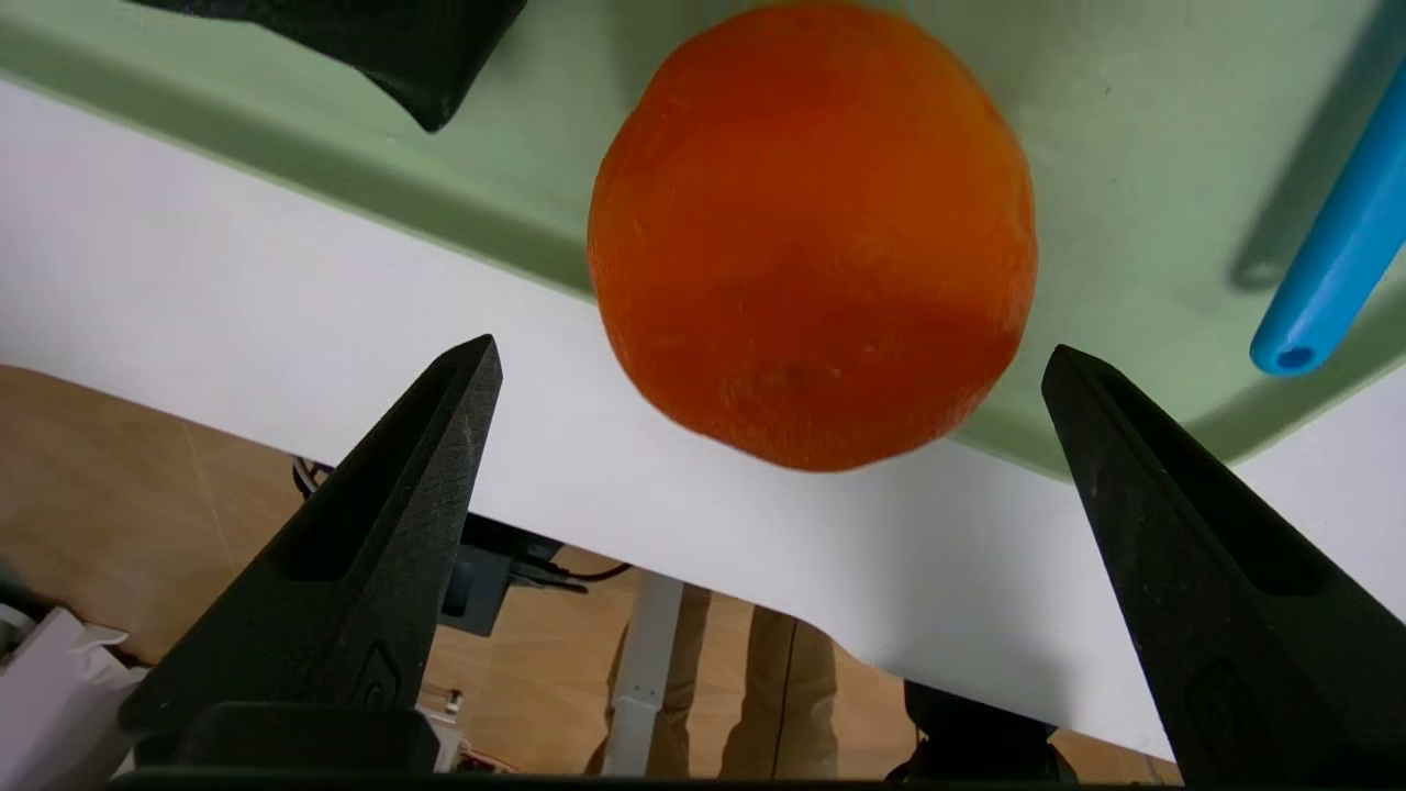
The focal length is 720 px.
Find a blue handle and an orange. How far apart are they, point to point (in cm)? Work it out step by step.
Blue handle: at (1354, 240), depth ≈ 12.9 cm
Orange: at (813, 229), depth ≈ 8.8 cm
Gap in the image plane ≈ 10.5 cm
Depth gap = 12.9 − 8.8 = 4.1 cm
Distance = √(gap in the image plane² + depth gap²) = √(10.5² + 4.1²) = 11.3 cm
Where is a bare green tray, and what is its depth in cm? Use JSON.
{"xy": [1189, 106], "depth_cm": 13.2}
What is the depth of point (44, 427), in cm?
180.8
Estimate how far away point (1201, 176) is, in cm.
14.1
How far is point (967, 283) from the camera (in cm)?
9.2
